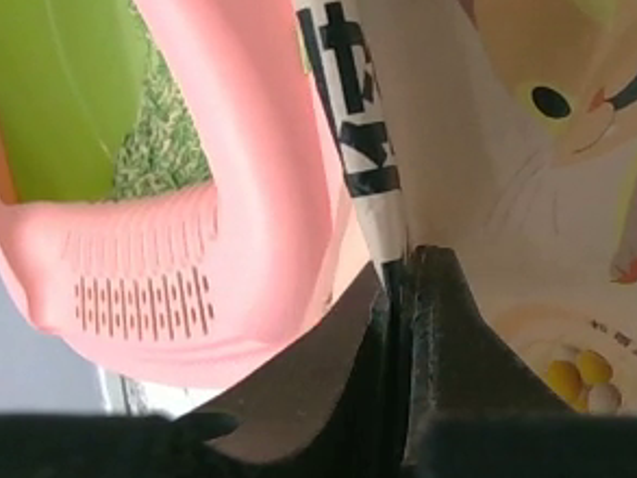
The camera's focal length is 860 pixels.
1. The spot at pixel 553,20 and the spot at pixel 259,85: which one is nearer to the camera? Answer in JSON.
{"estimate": "spot at pixel 553,20"}
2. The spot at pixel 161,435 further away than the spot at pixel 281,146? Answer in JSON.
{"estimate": false}
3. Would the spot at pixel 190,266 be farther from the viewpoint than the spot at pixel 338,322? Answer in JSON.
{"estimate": true}
